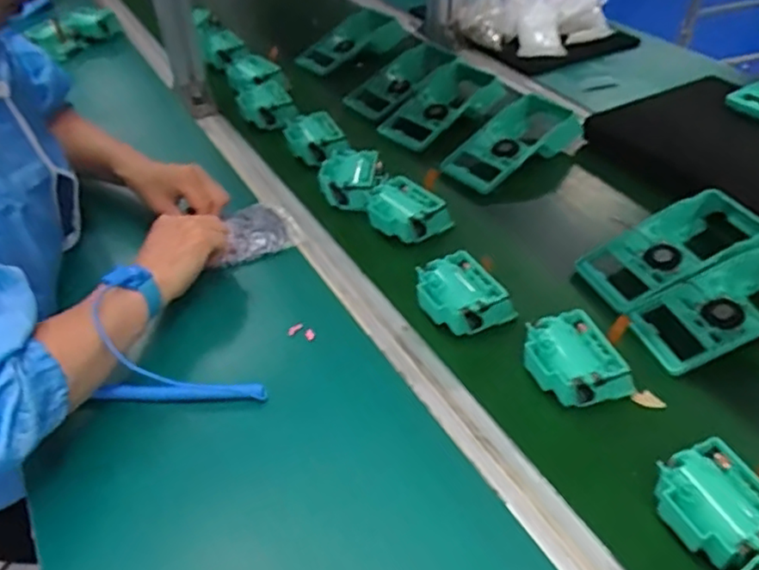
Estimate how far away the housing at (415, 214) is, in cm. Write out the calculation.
Edge pixels: (373, 188), (446, 231)
Physical size ~ 9.6 cm
Size in the image = sqrt((446 - 373)**2 + (231 - 188)**2) = 85 px
Focal length ~ 650 px
Distance from the camera = focal length * physical size / size in the image = 650 * 9.6 / 85 = 73.4 cm
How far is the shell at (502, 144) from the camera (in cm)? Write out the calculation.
Edge pixels: (453, 178), (569, 109)
Physical size ~ 17.8 cm
Size in the image = sqrt((569 - 453)**2 + (178 - 109)**2) = 135 px
Distance from the camera = focal length * physical size / size in the image = 650 * 17.8 / 135 = 85.7 cm
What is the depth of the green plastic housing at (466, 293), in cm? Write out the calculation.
Edge pixels: (422, 310), (496, 281)
Physical size ~ 7.6 cm
Size in the image = sqrt((496 - 422)**2 + (310 - 281)**2) = 79 px
Distance from the camera = focal length * physical size / size in the image = 650 * 7.6 / 79 = 62.5 cm
